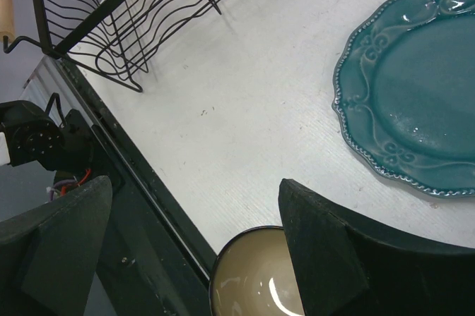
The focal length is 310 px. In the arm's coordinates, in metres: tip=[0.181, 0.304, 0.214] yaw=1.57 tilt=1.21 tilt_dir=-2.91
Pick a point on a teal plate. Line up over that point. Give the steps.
Teal plate: at (418, 104)
Going straight down, the gripper lands at: (301, 210)
Offset right in the image ≈ 0.117 m
Offset up in the image ≈ 0.091 m
Image right, in the arm's axes = (cos(yaw), sin(yaw)) = (cos(1.57), sin(1.57)) = (0.001, 1.000)
Image up, in the arm's axes = (-sin(yaw), cos(yaw)) = (-1.000, 0.001)
Move = offset right × image right + offset up × image up = 0.117 × (0.001, 1.000) + 0.091 × (-1.000, 0.001) = (-0.091, 0.117) m
Goal = tip + move = (0.181, 0.304) + (-0.091, 0.117) = (0.090, 0.421) m
Length of the move = √((-0.091)² + 0.117²) = 0.148 m
Lined up before the move (within 0.02 m)? 0.148 ≥ 0.02, so no
